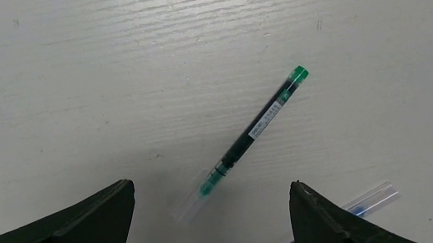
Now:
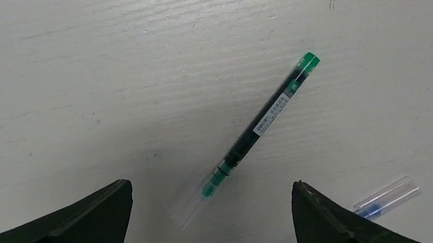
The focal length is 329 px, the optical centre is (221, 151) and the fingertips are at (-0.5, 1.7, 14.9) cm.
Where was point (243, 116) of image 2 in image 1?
[240, 121]
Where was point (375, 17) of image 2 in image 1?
[357, 38]
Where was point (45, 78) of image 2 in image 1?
[61, 81]
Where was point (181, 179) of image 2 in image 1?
[181, 178]
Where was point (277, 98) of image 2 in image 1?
[271, 106]
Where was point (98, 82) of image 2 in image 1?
[109, 86]
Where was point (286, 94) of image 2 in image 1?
[278, 102]
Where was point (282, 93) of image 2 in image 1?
[275, 101]
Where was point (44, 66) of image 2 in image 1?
[62, 70]
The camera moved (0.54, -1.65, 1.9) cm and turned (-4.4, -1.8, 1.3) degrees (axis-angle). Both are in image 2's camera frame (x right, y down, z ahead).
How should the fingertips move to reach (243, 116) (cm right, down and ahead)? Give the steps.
In image 1: (240, 121)
Lens distortion: small
With the camera's turn undone = (240, 121) rotated by (4.4, 1.8, -1.3) degrees = (250, 95)
Disparity in y = 95 - 116 = -21 px
Pixels from centre = 95 - 151 = -56 px
Depth = (focal length × move down - pixels from centre × move ahead) / disparity = (329 × (-1.65) - (-56) × 1.9) / (-21) = (-542.85 - (-106.4)) / (-21) = -436.45 / (-21) = 20.8 cm
Right of the camera = (x - centre x) × depth / focal length = (243 - 221) × 20.8 / 329 = 1.4 cm
Down from the camera = (y - centre y) × depth / focal length = (116 - 151) × 20.8 / 329 = -2.2 cm
Offset = (right, down, depth) - fingertips = (1.4, -2.2, 20.8) - (-0.5, 1.7, 14.9) = (1.9, -3.9, 5.9) cm
Between the fingers? no
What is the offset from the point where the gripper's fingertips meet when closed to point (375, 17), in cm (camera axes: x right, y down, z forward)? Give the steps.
In image 1: (357, 38)
Lens distortion: small
With the camera's turn undone = (357, 38) rotated by (4.4, 1.8, -1.3) degrees = (371, 4)
Disparity in y = 4 - 17 = -13 px
Pixels from centre = 4 - 151 = -147 px
Depth = (focal length × move down - pixels from centre × move ahead) / disparity = (329 × (-1.65) - (-147) × 1.9) / (-13) = (-542.85 - (-279.3)) / (-13) = -263.55 / (-13) = 20.3 cm
Right of the camera ≈ 9.6 cm
Down from the camera ≈ -8.4 cm
Offset = (right, down, depth) - fingertips = (9.6, -8.4, 20.3) - (-0.5, 1.7, 14.9) = (10.1, -10.1, 5.4) cm
Between the fingers? no
